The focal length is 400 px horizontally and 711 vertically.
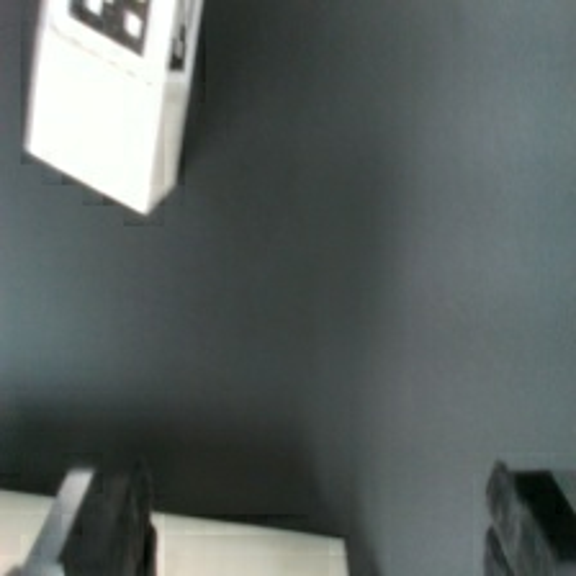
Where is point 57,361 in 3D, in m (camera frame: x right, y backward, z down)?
(-0.081, -0.141, 0.015)

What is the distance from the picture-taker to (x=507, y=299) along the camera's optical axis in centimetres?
14.5

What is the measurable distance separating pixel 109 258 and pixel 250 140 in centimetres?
5.3

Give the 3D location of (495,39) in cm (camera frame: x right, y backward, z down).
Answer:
(6.5, -13.1, -4.4)

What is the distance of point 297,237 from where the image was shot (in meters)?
0.139

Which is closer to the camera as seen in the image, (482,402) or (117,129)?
(117,129)

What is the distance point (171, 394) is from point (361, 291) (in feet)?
0.233

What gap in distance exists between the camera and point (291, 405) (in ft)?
0.487

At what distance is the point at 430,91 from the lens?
13.3cm

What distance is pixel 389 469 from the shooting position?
15.3cm

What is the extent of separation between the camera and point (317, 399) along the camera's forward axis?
0.148 meters

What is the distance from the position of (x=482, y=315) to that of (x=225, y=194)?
0.307ft

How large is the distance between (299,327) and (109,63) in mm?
76

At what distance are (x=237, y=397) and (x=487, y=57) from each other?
0.348ft

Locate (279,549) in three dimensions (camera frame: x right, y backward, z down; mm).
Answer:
(-5, -152, 56)

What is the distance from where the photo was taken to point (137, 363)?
0.470 feet

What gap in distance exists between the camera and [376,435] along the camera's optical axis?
15.1 centimetres

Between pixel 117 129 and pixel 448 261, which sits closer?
pixel 117 129

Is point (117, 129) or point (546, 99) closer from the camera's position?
point (117, 129)

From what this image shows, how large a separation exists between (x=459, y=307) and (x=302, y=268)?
2.22 inches

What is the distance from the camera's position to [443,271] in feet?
0.468

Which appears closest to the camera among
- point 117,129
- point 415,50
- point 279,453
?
point 117,129

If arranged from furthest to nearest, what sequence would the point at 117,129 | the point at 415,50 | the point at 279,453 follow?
the point at 279,453
the point at 415,50
the point at 117,129
